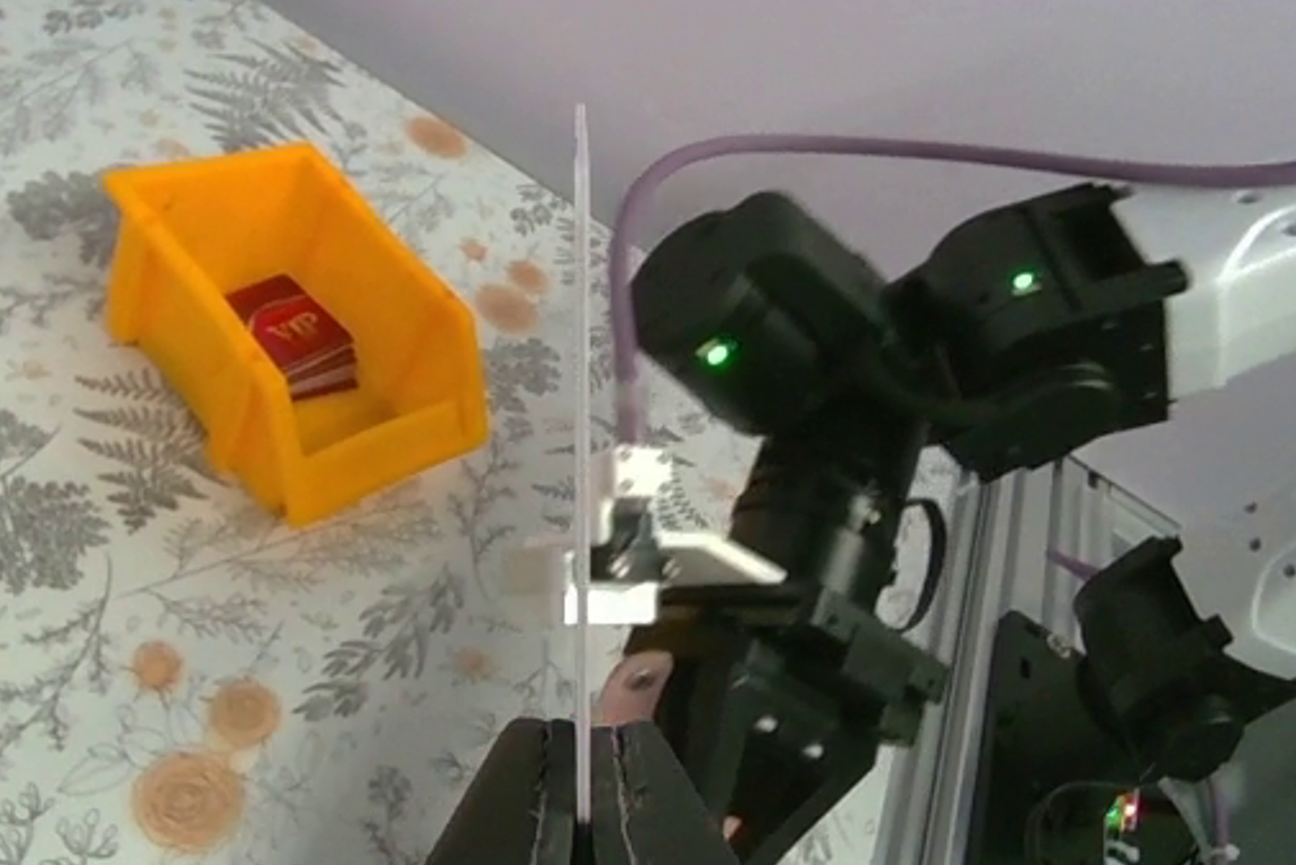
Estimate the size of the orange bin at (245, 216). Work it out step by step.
True size ≈ 18.8 cm
Opposite edges: (161, 165), (412, 474)
Size in pixels = √((412 - 161)² + (474 - 165)²) = 398 px
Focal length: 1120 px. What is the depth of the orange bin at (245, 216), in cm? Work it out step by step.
Distance from the camera = focal length · true size / size in pixels = 1120 · 18.8 / 398 = 52.9 cm
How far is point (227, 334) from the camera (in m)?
0.468
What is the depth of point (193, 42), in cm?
74.7
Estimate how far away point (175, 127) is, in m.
0.678
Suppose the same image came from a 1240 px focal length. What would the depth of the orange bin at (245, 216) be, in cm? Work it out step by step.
Distance from the camera = focal length · true size / size in pixels = 1240 · 18.8 / 398 = 58.6 cm
